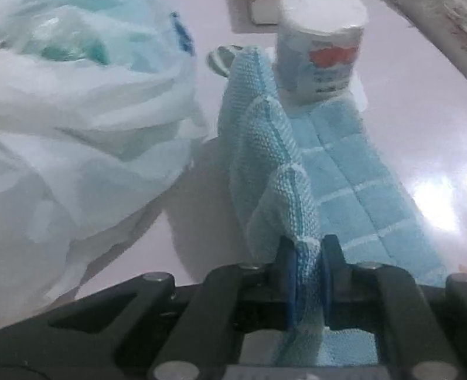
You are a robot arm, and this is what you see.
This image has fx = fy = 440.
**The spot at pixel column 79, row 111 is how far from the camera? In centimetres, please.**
15.4cm.

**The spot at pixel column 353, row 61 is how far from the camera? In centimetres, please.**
22.4cm.

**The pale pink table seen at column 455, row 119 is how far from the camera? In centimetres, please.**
25.5cm.

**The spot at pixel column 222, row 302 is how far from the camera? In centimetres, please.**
8.9cm.

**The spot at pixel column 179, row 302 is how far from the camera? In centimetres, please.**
9.4cm.

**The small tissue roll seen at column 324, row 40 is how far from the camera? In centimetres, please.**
20.5cm.

